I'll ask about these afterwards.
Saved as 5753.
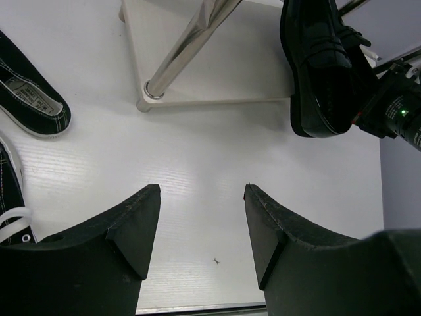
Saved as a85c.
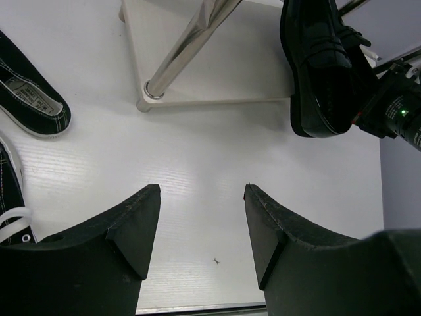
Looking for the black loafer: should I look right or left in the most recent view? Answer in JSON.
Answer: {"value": "right"}
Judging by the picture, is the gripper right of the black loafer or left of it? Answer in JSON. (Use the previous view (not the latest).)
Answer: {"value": "left"}
